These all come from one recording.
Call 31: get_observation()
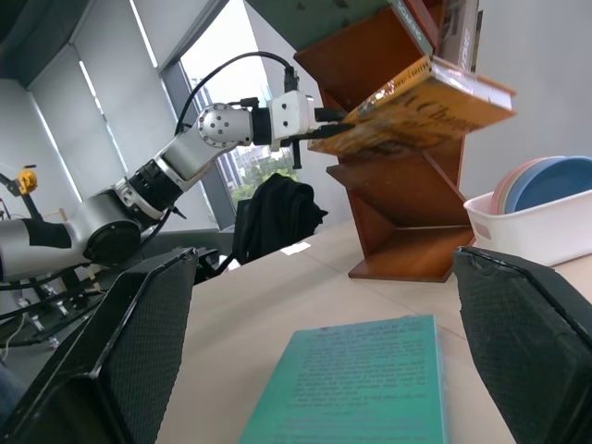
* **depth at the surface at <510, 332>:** 3 in
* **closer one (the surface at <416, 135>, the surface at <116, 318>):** the surface at <116, 318>
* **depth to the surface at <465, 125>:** 15 in
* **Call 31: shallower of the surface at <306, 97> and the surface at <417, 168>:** the surface at <306, 97>
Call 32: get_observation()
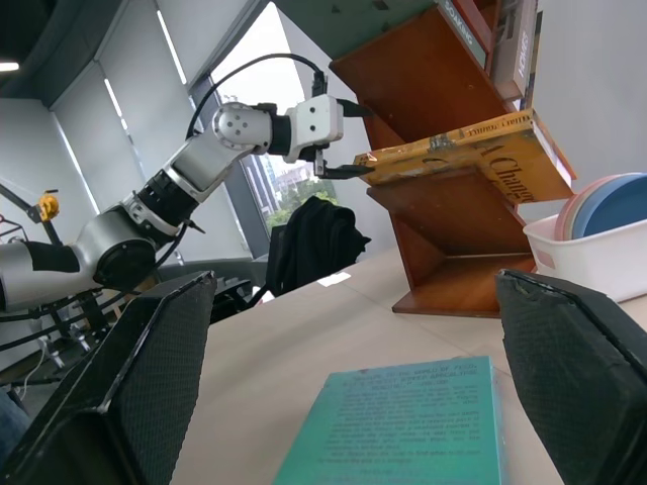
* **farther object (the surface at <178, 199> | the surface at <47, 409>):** the surface at <178, 199>
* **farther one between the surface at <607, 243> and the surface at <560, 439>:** the surface at <607, 243>
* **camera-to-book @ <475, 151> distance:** 16 in
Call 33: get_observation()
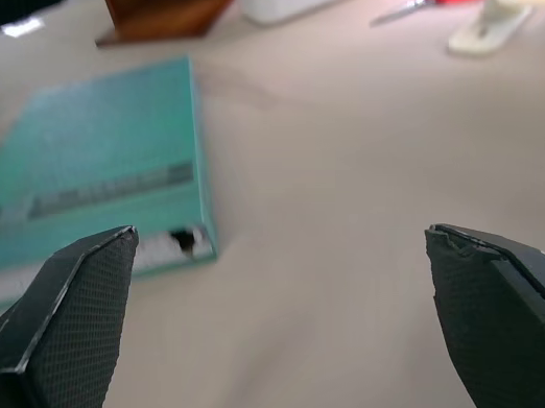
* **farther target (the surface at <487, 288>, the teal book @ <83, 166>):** the teal book @ <83, 166>
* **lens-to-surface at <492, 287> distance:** 3 in
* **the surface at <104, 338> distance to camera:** 3 in
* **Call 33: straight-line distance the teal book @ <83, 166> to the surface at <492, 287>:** 10 in
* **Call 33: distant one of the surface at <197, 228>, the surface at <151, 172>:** the surface at <151, 172>
